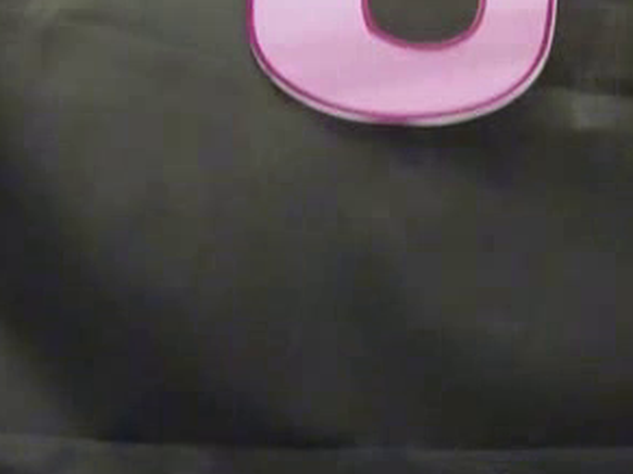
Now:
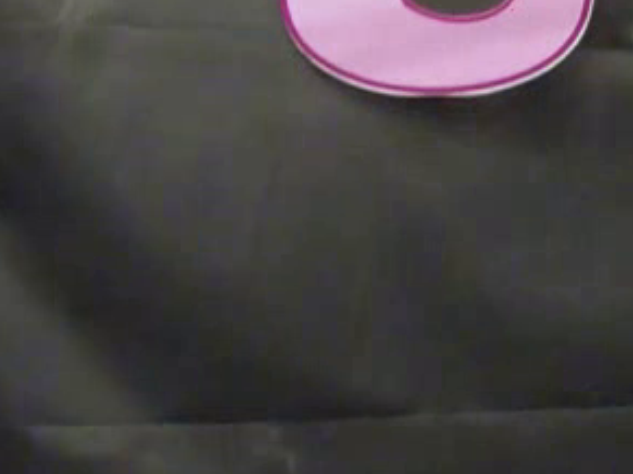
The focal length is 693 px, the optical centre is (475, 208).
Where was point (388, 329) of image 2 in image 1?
[327, 355]
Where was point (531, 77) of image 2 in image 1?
[488, 109]
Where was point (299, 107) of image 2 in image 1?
[257, 124]
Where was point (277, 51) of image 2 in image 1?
[240, 67]
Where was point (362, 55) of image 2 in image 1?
[323, 77]
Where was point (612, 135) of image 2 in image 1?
[562, 170]
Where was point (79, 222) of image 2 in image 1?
[21, 219]
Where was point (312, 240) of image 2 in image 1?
[256, 256]
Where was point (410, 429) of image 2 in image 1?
[343, 463]
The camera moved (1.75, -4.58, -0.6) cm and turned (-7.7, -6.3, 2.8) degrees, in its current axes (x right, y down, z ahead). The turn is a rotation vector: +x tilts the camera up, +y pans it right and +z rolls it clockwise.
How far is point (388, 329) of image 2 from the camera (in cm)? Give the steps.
Match in image 1: (327, 355)
Lens distortion: too large to triangulate
Depth ≈ 51.7 cm
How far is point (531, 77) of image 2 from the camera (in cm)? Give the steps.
Match in image 1: (488, 109)
Lens distortion: too large to triangulate
Depth ≈ 50.6 cm
